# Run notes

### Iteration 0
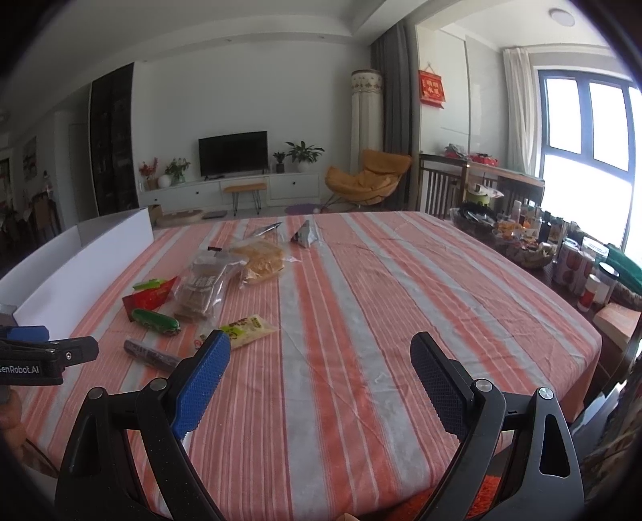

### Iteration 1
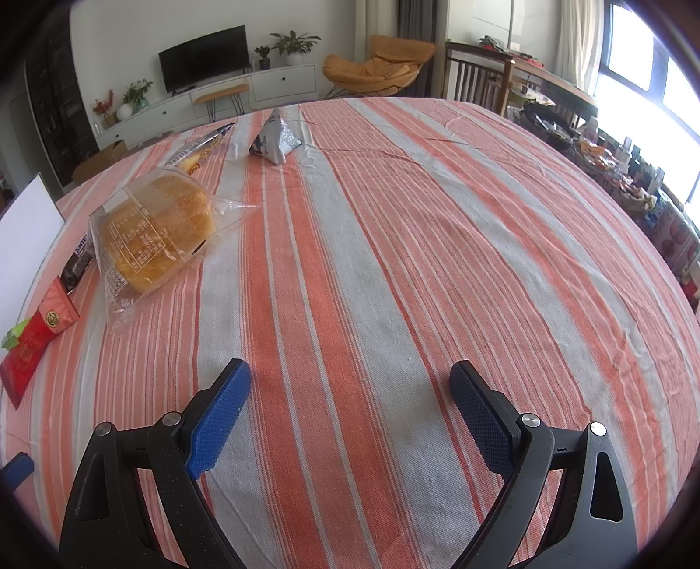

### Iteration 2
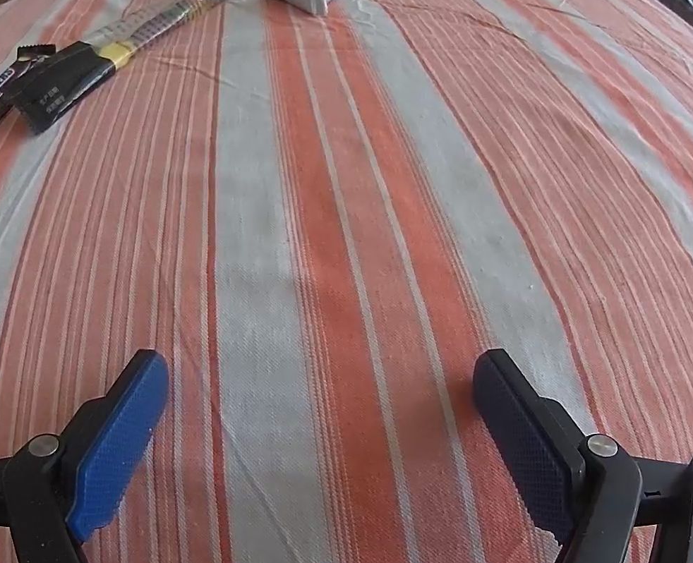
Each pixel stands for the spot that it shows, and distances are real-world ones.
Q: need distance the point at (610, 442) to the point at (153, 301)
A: 13.4 cm
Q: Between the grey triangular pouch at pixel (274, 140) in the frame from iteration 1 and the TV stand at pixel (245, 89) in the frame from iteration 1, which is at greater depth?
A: the TV stand
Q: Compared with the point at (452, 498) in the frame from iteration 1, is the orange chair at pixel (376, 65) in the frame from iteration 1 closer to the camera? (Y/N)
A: N
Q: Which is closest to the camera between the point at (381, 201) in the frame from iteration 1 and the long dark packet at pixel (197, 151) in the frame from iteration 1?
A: the point at (381, 201) in the frame from iteration 1
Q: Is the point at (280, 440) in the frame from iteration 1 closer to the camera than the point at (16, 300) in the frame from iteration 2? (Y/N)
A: Y
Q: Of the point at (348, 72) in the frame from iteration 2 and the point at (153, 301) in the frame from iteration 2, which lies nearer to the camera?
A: the point at (153, 301) in the frame from iteration 2
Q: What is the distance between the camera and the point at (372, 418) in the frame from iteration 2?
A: 11.6 cm
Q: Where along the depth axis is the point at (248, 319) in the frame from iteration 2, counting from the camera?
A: 13.1 cm
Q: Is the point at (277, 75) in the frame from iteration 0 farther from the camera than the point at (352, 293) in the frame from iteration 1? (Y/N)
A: Y
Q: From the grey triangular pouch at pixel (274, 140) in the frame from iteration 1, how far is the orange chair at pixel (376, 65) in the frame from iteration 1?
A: 207.2 cm
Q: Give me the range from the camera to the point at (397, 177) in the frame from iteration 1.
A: 22.0 cm
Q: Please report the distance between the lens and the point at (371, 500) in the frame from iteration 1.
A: 8.4 cm
